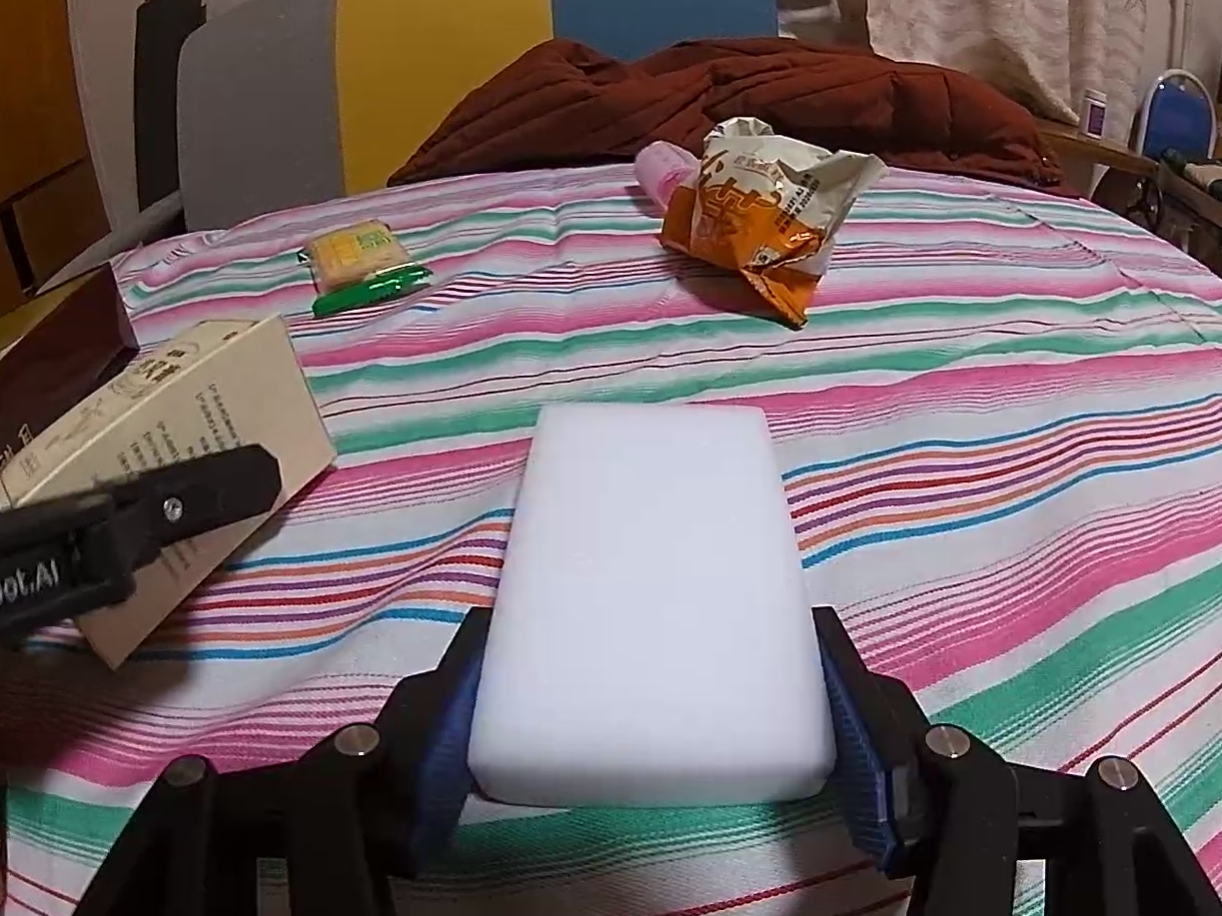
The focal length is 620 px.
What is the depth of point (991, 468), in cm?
16.6
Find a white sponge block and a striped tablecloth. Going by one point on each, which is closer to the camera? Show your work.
White sponge block: at (651, 595), depth ~ 10.9 cm
Striped tablecloth: at (1001, 456), depth ~ 17.0 cm
Depths: 10.9 < 17.0
Answer: white sponge block
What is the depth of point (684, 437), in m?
0.145
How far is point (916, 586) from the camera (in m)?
0.132
